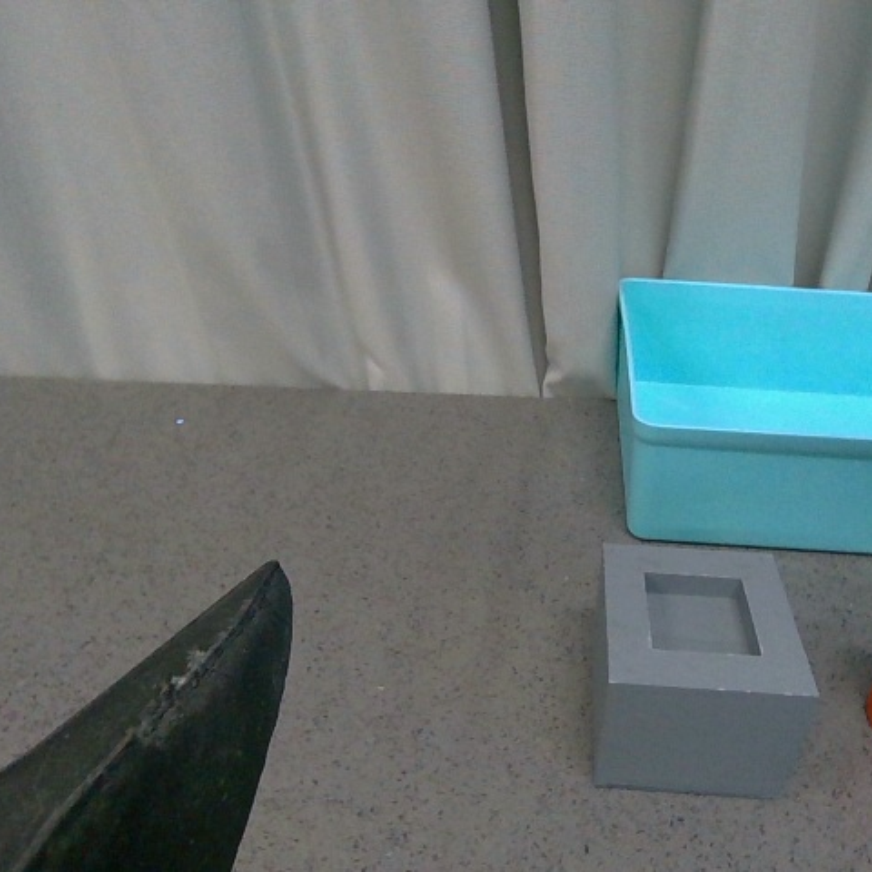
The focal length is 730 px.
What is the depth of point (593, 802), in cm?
35.0
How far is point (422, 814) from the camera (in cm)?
34.1
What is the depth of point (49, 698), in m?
0.390
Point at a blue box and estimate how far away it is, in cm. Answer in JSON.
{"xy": [867, 422], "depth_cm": 64.0}
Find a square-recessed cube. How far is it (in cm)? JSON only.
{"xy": [705, 689], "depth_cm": 31.1}
